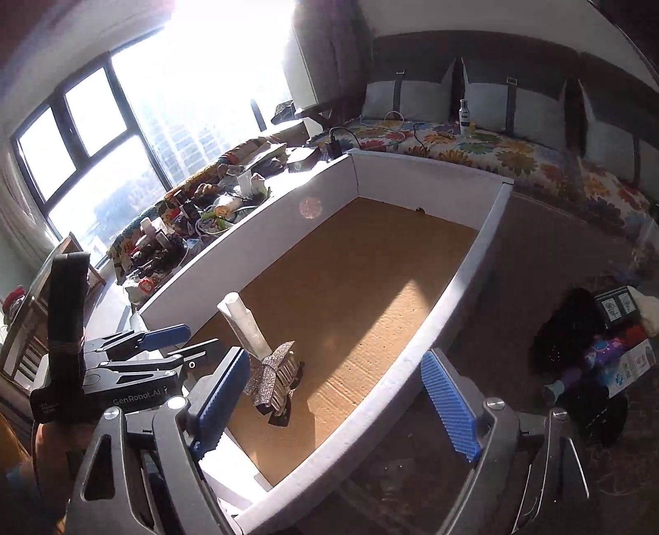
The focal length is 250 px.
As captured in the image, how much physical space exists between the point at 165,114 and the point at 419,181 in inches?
134.22

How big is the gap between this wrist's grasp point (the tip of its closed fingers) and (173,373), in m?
0.113

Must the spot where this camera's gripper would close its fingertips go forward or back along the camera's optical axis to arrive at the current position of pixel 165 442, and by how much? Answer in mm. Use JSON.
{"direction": "back", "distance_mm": 79}

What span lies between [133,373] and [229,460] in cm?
15.3

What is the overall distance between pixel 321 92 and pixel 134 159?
2.579 m

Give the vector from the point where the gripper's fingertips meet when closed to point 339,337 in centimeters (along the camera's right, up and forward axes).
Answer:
(0.5, -2.8, 16.5)

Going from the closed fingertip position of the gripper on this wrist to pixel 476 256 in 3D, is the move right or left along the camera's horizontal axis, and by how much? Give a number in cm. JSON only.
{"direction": "right", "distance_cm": 12.3}

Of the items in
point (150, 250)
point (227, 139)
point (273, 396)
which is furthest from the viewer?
point (227, 139)

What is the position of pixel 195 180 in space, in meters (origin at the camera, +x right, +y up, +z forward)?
(-0.675, 0.499, 1.039)

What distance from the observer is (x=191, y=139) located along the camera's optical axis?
2.509 m

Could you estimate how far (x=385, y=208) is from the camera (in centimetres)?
45.9

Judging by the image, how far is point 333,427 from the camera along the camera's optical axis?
0.222 meters

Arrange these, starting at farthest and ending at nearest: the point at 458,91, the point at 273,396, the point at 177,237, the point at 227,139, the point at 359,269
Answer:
the point at 227,139
the point at 458,91
the point at 177,237
the point at 359,269
the point at 273,396

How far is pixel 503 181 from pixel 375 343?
276 mm

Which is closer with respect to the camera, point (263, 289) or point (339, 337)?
point (339, 337)

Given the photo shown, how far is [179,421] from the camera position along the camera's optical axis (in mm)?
62

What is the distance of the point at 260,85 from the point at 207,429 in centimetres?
377.4

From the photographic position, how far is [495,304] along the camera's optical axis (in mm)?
269

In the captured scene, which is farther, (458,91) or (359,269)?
(458,91)

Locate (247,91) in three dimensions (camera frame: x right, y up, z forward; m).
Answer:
(-1.153, 2.556, 2.525)

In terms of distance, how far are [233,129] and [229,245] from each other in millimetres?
3365

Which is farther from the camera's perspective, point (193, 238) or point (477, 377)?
point (193, 238)

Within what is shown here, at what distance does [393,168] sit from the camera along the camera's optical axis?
402 millimetres

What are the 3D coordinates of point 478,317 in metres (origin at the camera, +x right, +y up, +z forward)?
(0.172, -0.042, 0.264)

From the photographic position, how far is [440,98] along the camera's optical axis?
1000mm

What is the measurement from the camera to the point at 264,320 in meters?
0.340

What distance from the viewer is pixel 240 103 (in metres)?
2.595
